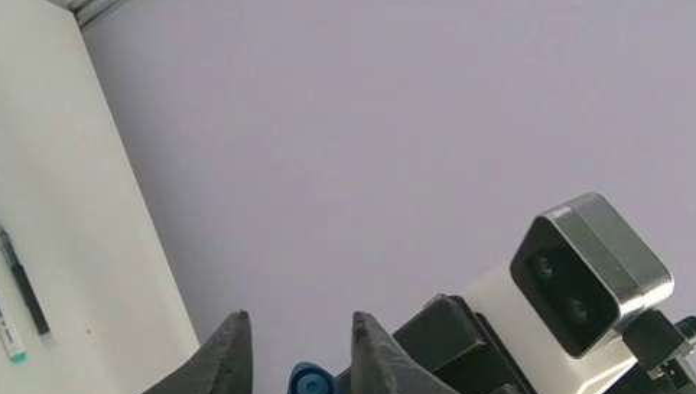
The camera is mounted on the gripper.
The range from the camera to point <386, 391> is 9.4 cm.
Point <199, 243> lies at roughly 79.2 cm from the camera.
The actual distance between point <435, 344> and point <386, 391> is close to 12.2 cm.
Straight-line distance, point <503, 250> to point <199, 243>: 37.6 cm.
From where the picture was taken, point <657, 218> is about 65.3 cm away.
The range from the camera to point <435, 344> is 21.2 cm.
